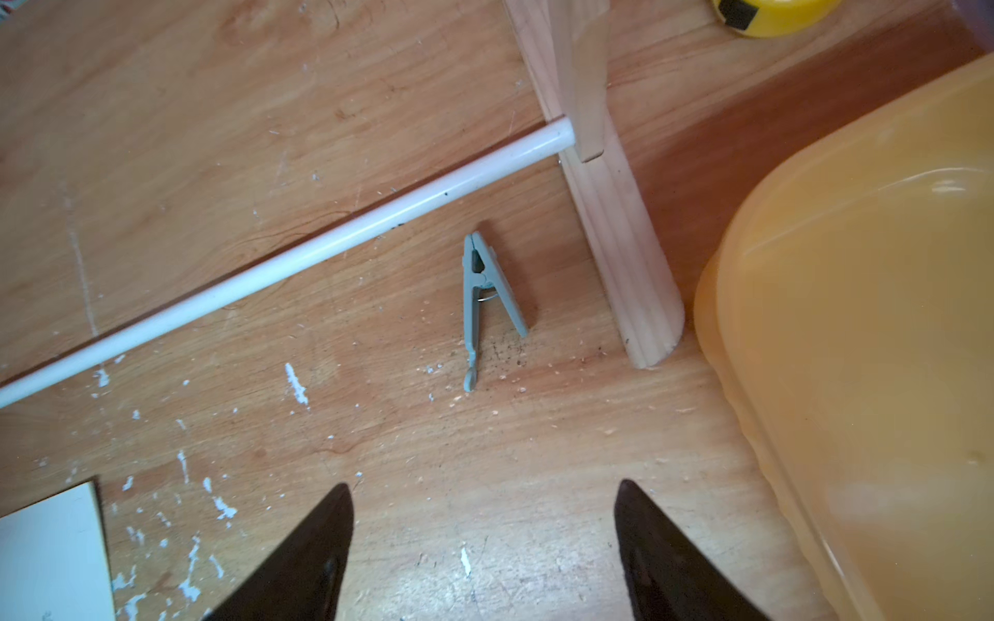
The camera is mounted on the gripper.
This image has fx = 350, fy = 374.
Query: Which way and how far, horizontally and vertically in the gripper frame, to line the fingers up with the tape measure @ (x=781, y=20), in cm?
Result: right by 13.2 / up by 12.4
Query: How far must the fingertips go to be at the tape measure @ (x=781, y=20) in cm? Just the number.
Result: 22.4
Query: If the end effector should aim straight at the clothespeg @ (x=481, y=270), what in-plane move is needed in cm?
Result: left by 0.4 / up by 1.7
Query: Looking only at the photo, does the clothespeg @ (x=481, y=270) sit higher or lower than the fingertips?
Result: higher
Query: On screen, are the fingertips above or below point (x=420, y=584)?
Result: above
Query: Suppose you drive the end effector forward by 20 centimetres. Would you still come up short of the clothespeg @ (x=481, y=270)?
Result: no
